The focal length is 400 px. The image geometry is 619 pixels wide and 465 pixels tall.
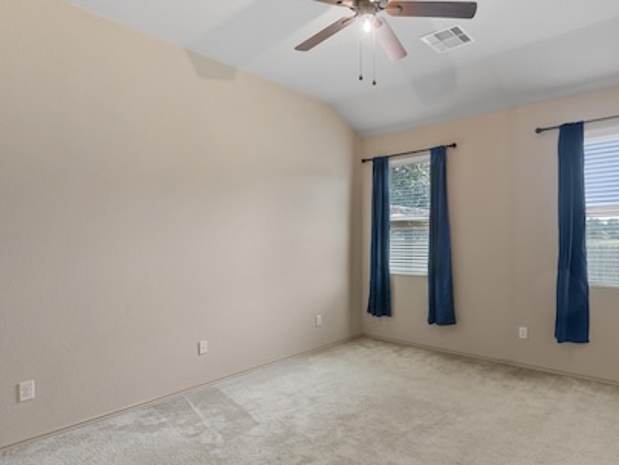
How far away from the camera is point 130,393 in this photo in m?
3.28

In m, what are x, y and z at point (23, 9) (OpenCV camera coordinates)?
(-1.83, -1.44, 2.86)

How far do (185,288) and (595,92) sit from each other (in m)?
4.10

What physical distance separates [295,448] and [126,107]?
279 centimetres

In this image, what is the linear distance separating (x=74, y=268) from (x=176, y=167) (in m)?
1.11

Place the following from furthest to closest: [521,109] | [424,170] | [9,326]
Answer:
[424,170] > [521,109] > [9,326]

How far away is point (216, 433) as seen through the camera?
2794mm

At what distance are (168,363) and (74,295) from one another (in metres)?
0.93

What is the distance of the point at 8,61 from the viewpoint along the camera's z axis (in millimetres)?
2807

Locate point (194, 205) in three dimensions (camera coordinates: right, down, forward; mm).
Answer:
(-989, -235, 3707)

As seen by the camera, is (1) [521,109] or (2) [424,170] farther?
(2) [424,170]

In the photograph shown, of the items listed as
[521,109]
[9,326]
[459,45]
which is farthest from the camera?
[521,109]

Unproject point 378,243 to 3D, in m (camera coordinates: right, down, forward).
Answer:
(0.90, 0.15, 5.03)

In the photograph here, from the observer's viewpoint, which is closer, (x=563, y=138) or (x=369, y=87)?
(x=563, y=138)

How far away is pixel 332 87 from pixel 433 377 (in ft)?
10.4

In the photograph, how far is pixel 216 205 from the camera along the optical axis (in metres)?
3.85

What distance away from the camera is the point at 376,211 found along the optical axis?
5048 mm

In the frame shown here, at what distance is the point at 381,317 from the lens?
200 inches

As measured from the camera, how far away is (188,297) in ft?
11.9

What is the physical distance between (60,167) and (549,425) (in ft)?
12.6

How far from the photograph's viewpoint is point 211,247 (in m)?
3.81

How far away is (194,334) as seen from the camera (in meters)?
3.66

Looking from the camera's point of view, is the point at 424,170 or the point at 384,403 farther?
the point at 424,170
